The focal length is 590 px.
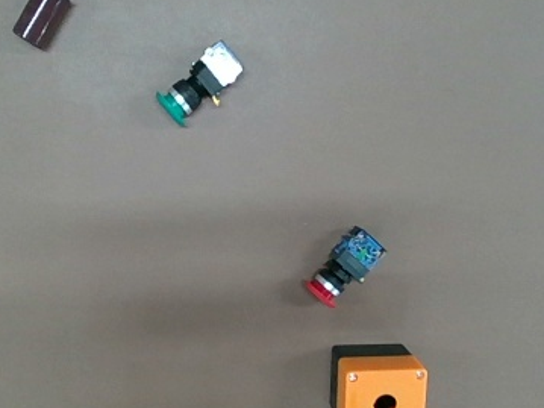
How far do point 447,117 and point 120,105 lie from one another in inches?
12.25

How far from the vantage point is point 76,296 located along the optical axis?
0.567 meters

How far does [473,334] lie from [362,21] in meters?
0.334

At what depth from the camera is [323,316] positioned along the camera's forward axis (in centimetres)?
60.1

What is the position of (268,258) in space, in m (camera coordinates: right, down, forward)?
(-0.004, 0.055, 0.585)

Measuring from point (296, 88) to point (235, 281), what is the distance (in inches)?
7.69

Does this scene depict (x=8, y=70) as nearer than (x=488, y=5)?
Yes

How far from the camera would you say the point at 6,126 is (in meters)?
0.533

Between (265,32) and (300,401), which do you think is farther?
(300,401)

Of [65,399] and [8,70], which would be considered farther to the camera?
[65,399]

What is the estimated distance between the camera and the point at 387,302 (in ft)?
1.994

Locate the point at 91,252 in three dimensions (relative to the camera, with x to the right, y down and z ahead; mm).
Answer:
(-178, 48, 562)

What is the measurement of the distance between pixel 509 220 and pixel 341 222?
169mm

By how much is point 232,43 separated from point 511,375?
0.448 meters

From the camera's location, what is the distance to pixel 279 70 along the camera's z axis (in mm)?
557

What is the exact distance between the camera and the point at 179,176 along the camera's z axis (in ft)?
1.841

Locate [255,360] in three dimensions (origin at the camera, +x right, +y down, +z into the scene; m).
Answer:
(-0.018, 0.162, 0.600)

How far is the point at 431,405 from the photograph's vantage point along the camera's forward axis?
2.073 ft

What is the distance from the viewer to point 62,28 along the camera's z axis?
1.725 ft

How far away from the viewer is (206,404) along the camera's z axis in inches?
23.68

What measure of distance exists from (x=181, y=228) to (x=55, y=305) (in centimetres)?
15.0
